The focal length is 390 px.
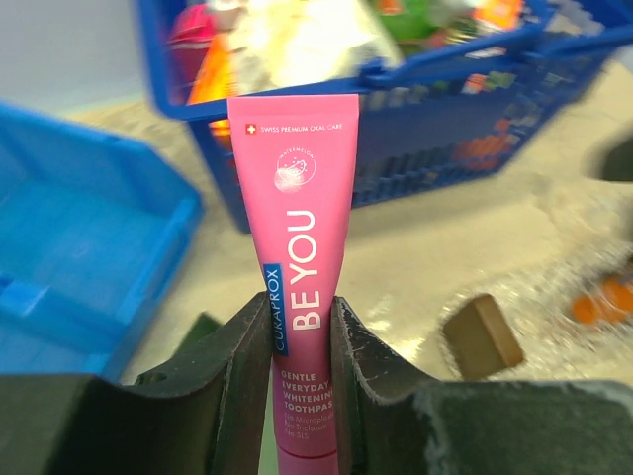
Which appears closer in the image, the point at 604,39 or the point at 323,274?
the point at 323,274

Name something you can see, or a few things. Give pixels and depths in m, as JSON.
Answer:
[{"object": "pink toothpaste", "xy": [298, 227], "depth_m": 0.129}]

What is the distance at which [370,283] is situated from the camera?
0.398m

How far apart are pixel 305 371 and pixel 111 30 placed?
19.89 inches

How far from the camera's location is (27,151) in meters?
0.383

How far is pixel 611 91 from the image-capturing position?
0.573 meters

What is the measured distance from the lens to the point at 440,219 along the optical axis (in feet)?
1.449

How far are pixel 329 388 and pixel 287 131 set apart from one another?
0.092 meters

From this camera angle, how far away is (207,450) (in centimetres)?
6.1

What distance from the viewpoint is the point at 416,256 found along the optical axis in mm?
416

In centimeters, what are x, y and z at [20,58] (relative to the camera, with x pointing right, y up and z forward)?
(-35.5, 21.3, 44.8)

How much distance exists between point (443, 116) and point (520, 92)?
0.070 meters

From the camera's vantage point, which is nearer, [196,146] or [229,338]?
[229,338]

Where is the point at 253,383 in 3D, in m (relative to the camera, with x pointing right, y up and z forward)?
(-0.018, -0.038, 0.102)

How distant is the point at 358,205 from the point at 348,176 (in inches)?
11.76

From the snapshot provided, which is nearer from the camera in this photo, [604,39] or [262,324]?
[262,324]

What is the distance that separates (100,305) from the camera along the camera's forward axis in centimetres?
36.7

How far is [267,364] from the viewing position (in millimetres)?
128
